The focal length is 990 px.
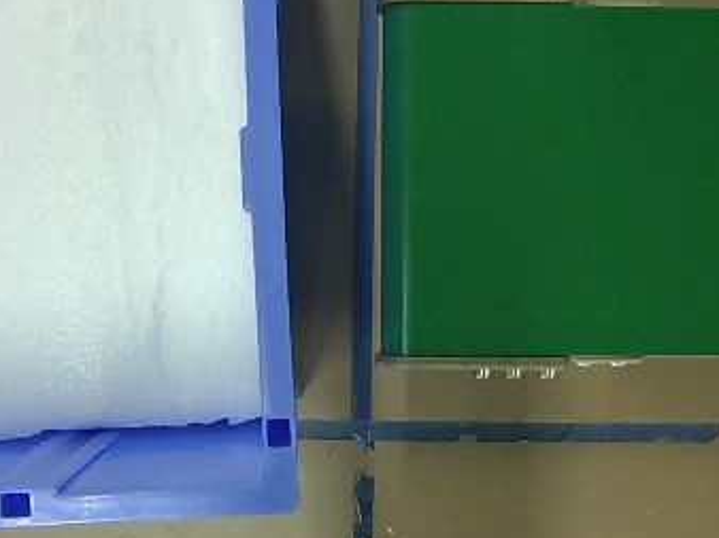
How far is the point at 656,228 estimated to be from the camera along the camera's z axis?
0.428m

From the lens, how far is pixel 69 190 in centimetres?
45.2

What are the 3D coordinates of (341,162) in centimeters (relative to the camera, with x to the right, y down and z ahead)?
(-0.9, -5.2, 49.1)

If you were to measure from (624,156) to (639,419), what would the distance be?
14.7 centimetres

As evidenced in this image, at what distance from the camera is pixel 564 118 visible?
42.6 centimetres

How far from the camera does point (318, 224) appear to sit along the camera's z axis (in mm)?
490

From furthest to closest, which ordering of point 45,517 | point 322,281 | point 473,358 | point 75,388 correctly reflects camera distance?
point 322,281
point 75,388
point 473,358
point 45,517

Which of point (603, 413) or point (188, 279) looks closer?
point (188, 279)

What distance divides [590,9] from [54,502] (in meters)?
0.294

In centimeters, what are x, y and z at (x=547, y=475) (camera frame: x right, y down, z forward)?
(9.5, 10.4, 49.6)

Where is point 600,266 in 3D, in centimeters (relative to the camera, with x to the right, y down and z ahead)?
(10.3, -0.1, 42.6)

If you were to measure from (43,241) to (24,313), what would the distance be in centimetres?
3.4

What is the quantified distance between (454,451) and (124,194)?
0.670ft

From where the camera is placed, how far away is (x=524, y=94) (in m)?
0.425

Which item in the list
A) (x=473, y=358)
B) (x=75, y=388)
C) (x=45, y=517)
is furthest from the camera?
(x=75, y=388)

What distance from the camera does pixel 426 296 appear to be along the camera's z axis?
42.0 centimetres

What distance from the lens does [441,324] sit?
0.420 metres

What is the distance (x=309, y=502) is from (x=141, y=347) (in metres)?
0.116

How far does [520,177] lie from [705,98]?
86 millimetres

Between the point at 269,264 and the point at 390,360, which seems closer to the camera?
the point at 269,264

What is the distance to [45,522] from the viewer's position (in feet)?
1.129

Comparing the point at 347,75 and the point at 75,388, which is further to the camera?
the point at 347,75

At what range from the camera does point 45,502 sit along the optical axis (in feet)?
1.131
